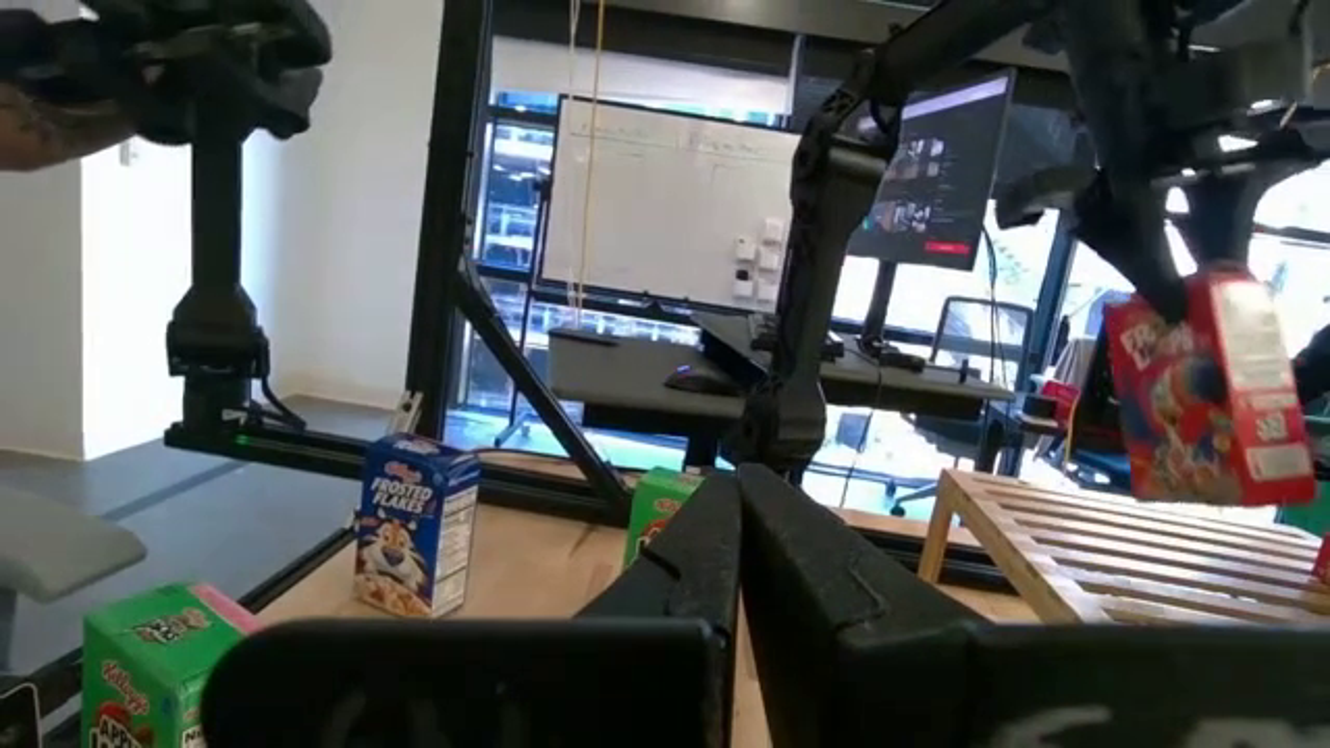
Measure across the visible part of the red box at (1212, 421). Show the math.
Actual size ≈ 13.1 cm
Opposite edges: (1187, 279), (1227, 504)
Size in the image = √((1227 − 1187)² + (504 − 279)²) = 229 px
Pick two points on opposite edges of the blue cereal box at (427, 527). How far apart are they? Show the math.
Actual size ≈ 8.5 cm
Opposite edges: (356, 519), (469, 532)
Size in the image = √((469 − 356)² + (532 − 519)²) = 114 px
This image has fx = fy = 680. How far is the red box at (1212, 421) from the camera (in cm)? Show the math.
Depth = focal length × actual size ÷ size in the image = 680 × 13.1 ÷ 229 = 38.9 cm
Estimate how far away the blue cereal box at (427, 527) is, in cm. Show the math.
Depth = focal length × actual size ÷ size in the image = 680 × 8.5 ÷ 114 = 50.7 cm
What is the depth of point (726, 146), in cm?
321.8
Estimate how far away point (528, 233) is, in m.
3.607
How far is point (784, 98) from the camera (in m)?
3.411
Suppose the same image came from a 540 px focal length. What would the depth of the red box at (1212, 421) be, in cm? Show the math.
Depth = focal length × actual size ÷ size in the image = 540 × 13.1 ÷ 229 = 30.9 cm
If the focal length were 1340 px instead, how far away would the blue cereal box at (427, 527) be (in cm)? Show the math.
Depth = focal length × actual size ÷ size in the image = 1340 × 8.5 ÷ 114 = 99.9 cm
